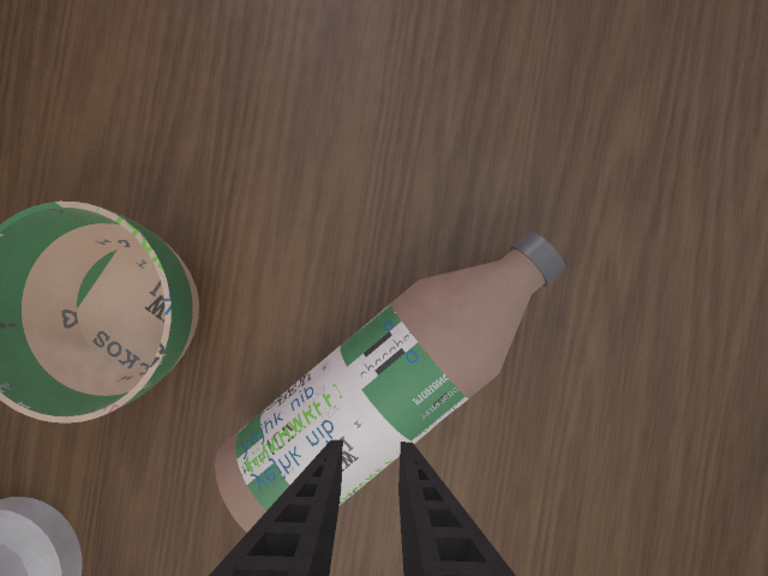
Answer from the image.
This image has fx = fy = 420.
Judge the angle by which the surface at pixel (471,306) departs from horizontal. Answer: approx. 30 degrees
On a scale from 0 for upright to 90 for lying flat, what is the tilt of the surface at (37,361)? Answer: approx. 14 degrees
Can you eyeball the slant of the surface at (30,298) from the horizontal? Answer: approx. 74 degrees
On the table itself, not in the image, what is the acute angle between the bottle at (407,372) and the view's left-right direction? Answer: approx. 40 degrees
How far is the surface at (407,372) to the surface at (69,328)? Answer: approx. 0.235 metres
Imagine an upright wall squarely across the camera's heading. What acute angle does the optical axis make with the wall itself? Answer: approx. 3 degrees
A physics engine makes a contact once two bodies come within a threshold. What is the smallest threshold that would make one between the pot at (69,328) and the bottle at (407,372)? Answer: approx. 0.052 metres
